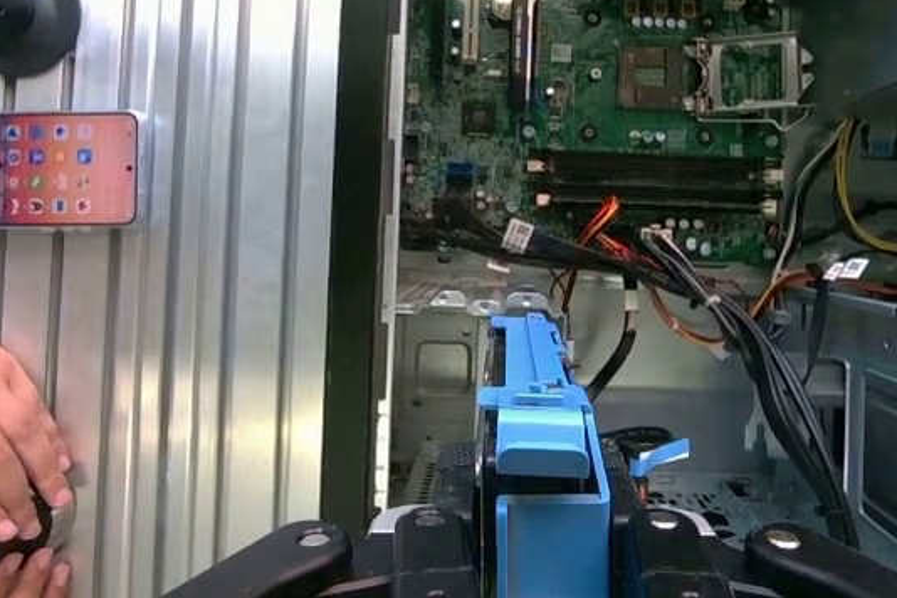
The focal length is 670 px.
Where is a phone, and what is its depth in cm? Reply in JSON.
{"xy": [32, 170], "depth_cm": 44.0}
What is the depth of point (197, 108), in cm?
44.9
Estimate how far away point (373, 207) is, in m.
0.271
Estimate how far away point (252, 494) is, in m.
0.440
